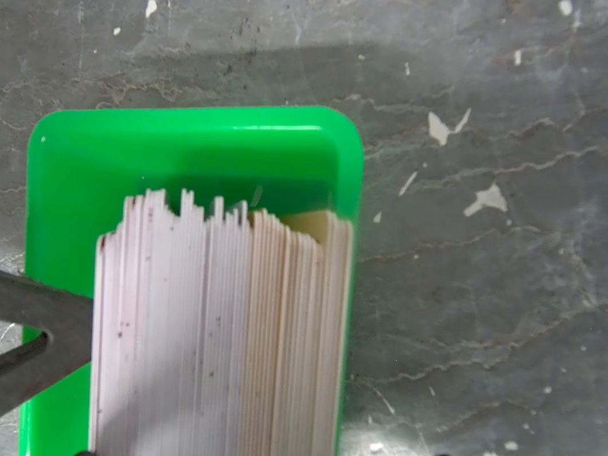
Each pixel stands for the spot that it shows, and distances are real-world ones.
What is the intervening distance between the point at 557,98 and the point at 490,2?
0.106 ft

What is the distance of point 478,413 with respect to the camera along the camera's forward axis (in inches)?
4.68

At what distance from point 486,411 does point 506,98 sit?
8.6cm

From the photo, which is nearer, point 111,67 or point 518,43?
point 518,43

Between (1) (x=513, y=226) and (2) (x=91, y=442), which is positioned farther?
(1) (x=513, y=226)

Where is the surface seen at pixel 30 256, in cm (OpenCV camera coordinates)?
(-7.9, 0.8, 10.3)

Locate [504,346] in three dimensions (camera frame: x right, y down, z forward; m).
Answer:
(0.058, 0.033, 0.118)

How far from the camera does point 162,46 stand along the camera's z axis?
144mm

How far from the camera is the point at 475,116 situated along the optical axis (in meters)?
0.122

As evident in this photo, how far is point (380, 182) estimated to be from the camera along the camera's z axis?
126mm

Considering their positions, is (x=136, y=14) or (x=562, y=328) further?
(x=136, y=14)

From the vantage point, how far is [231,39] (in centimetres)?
13.8

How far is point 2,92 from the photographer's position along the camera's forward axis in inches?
6.28

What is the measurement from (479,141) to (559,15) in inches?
1.43

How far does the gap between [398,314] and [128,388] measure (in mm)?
81

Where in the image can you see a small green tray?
(192, 147)

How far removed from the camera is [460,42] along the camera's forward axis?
0.403ft

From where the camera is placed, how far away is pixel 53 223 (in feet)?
0.347
